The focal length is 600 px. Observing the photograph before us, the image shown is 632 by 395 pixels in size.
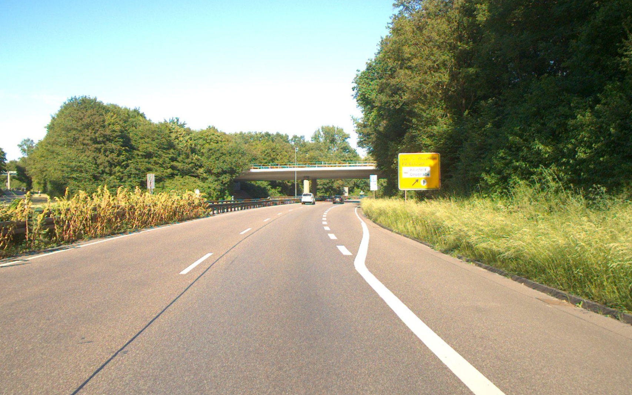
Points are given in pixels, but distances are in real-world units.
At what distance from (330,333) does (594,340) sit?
2.87m

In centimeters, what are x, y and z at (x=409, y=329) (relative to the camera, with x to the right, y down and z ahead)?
(106, 143, 681)

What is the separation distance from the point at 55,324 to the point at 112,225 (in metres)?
14.5

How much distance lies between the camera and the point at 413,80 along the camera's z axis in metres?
39.5

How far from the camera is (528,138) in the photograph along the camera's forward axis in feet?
77.0

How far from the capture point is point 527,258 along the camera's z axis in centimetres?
1198

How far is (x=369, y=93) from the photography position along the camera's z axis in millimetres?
58706

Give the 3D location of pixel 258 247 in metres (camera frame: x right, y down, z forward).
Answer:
(-1.56, 1.28, 16.11)

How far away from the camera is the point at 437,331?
21.8ft

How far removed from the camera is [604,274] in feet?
30.2

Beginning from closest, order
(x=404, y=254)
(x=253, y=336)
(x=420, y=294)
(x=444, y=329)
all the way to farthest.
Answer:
1. (x=253, y=336)
2. (x=444, y=329)
3. (x=420, y=294)
4. (x=404, y=254)

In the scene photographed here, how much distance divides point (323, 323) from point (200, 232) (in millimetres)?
13797

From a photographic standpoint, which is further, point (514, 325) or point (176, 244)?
point (176, 244)

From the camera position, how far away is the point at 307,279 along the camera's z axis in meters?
10.3

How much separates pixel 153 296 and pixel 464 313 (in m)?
4.21

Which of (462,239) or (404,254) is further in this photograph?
(462,239)

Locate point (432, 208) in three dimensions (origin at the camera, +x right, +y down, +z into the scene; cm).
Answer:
(407, 35, 2092)

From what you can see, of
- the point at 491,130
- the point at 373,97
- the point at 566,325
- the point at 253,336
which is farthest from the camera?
the point at 373,97

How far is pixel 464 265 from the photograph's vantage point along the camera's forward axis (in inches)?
516

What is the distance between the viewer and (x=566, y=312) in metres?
8.05

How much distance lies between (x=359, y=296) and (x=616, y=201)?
9.70m

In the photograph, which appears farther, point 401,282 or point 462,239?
point 462,239

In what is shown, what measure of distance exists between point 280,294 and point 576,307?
13.9ft
